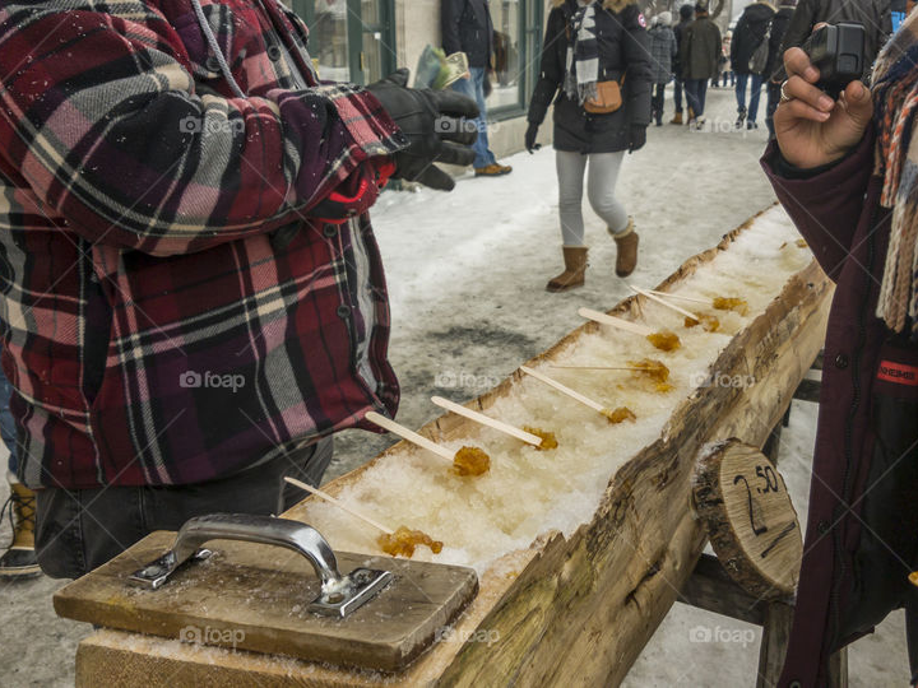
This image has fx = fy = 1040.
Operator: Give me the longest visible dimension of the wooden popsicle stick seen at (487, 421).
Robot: about 0.16m
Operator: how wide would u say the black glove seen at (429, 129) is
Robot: about 0.14m
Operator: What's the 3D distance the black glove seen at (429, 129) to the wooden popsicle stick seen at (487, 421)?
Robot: about 0.49m
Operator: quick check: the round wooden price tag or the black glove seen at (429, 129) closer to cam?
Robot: the black glove
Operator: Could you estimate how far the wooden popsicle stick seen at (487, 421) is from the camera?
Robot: about 1.43m
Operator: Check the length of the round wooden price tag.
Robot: about 0.21m
